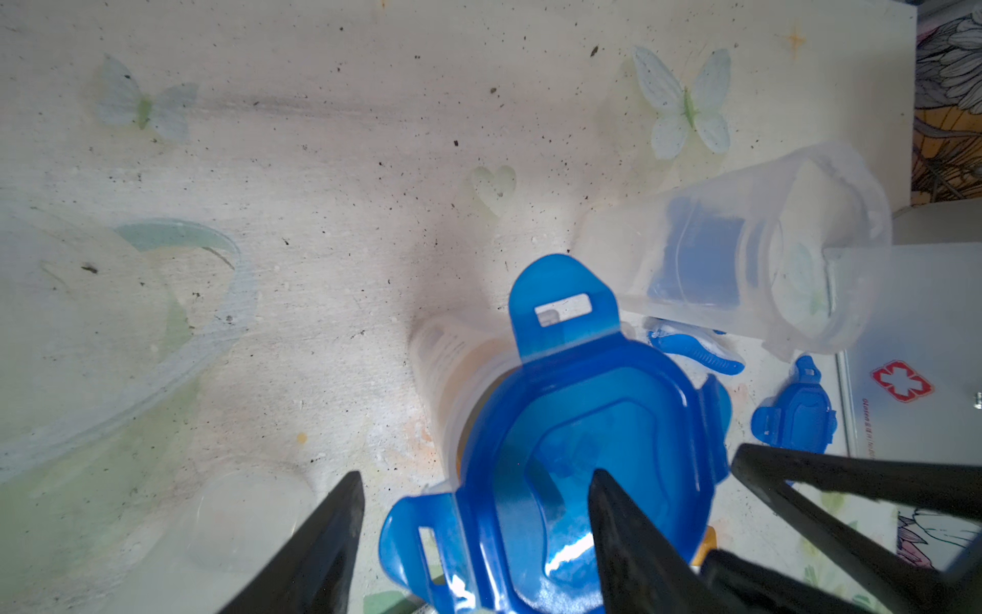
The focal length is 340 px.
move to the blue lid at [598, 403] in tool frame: Right: 3.5 cm, up: 1.6 cm and forward: 1.6 cm
